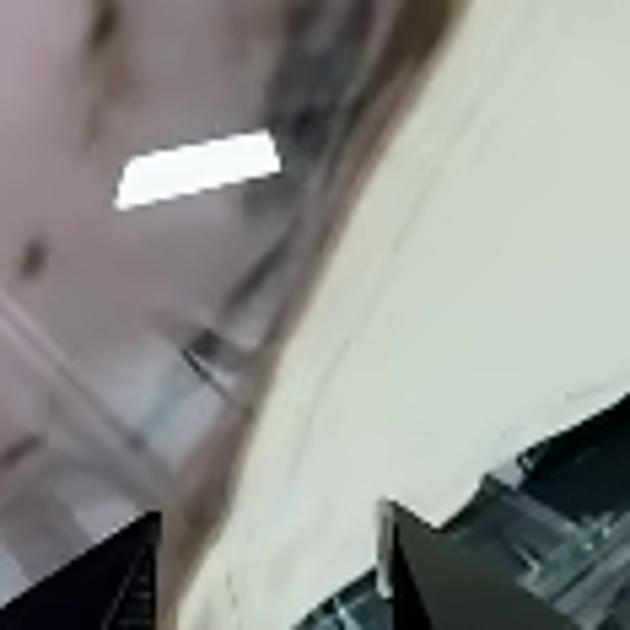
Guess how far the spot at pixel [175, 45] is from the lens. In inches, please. Estimated at 5.4 inches.
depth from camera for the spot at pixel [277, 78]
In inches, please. Approximately 6.1 inches.
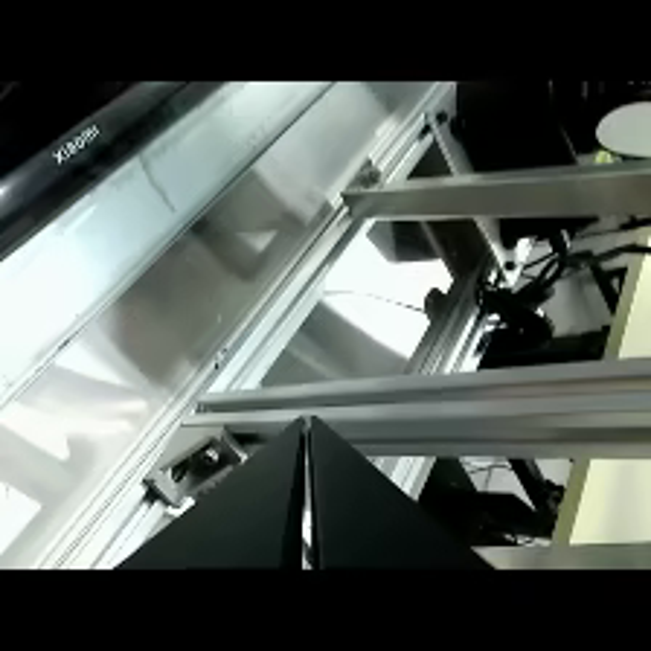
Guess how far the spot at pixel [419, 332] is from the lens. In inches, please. Estimated at 19.1 inches.
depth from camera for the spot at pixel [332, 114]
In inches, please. Approximately 17.2 inches.
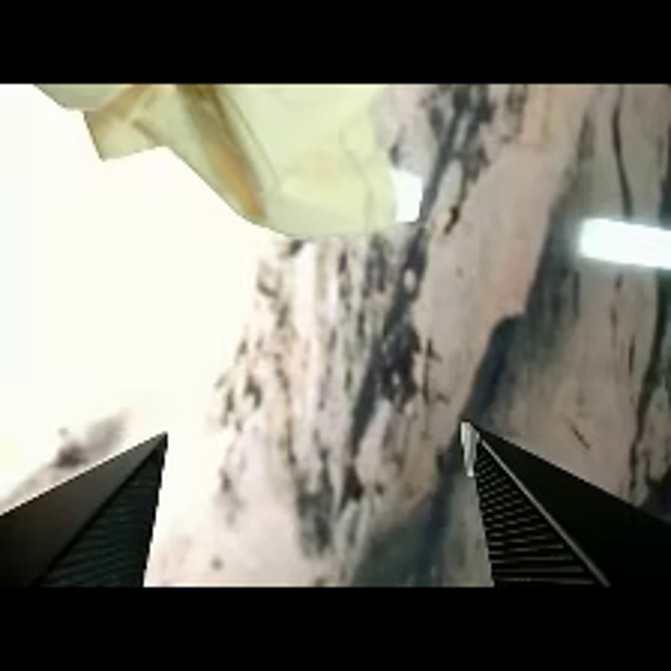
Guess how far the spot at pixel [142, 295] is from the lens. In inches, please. Estimated at 11.9 inches.
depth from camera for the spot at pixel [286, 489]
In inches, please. Approximately 13.6 inches.
